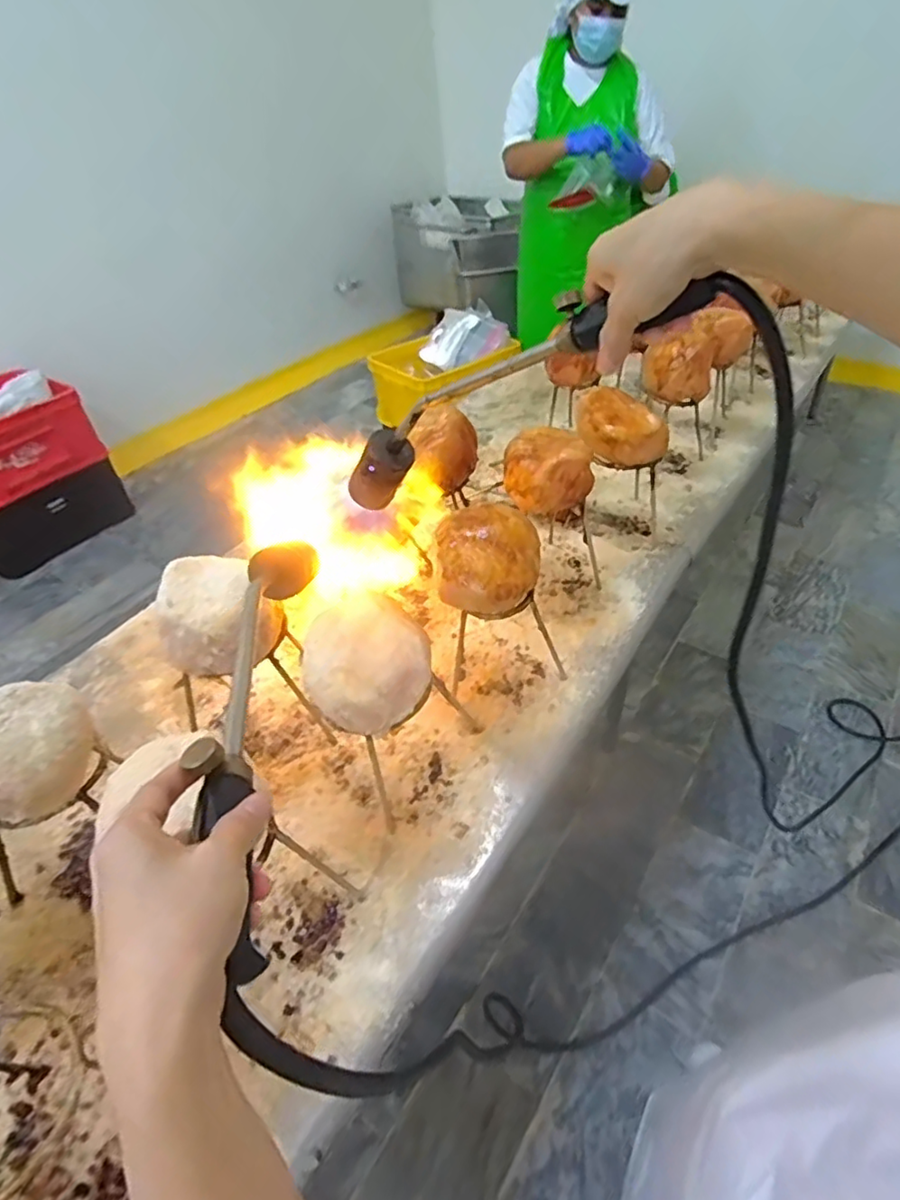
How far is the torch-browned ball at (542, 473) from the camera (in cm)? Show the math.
Edges: (550, 426), (550, 520)
Actual size: about 12.5 cm
Size in the image = 520 - 426 = 94 px
Focal length: about 610 px
Depth = focal length * actual size / size in the image = 610 * 12.5 / 94 = 81.1 cm
